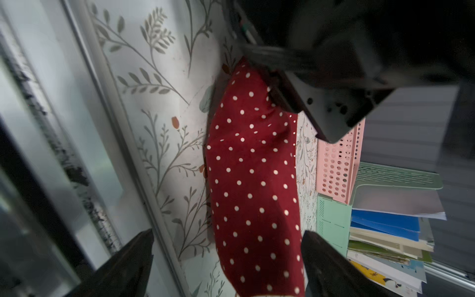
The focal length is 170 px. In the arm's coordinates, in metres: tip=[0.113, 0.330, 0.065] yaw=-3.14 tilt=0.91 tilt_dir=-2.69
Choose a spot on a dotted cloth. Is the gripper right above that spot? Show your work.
Dotted cloth: at (251, 140)
Going straight down, the gripper lands at: (177, 207)
Offset right in the picture: about 0.041 m
Offset up in the picture: about 0.050 m
Picture right, in the arm's axes = (cos(yaw), sin(yaw)) = (cos(-3.14), sin(-3.14)) = (-1.000, -0.002)
Picture up, in the arm's axes = (-sin(yaw), cos(yaw)) = (0.002, -1.000)
Move = offset right * picture right + offset up * picture up = 0.041 * (-1.000, -0.002) + 0.050 * (0.002, -1.000) = (-0.041, -0.050) m
Target = tip + move = (0.113, 0.330) + (-0.041, -0.050) = (0.072, 0.280) m
Length of the move = sqrt((-0.041)^2 + (-0.050)^2) = 0.065 m
Lined up (within 0.02 m)? 0.065 >= 0.02, so no
